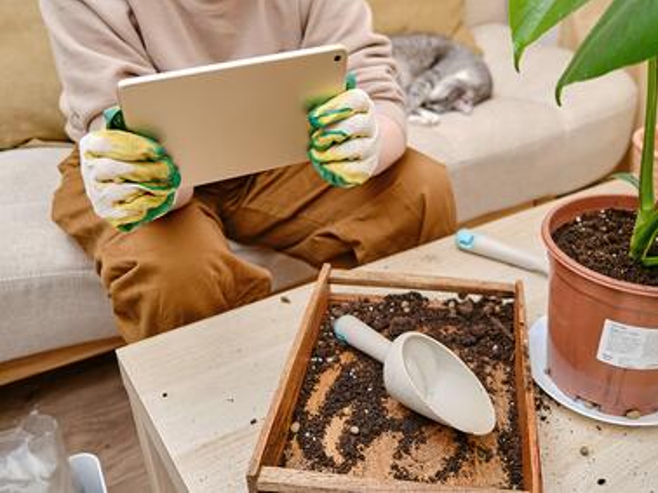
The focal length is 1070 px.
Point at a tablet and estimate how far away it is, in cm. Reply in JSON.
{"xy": [234, 112], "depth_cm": 106.5}
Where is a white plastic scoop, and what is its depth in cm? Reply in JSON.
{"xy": [423, 377], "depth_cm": 95.5}
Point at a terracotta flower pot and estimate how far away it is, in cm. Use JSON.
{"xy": [615, 305], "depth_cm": 90.4}
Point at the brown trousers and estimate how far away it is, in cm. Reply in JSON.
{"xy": [258, 216], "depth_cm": 135.6}
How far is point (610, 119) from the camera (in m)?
1.924
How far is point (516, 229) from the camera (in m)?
1.280
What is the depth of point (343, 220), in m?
1.327
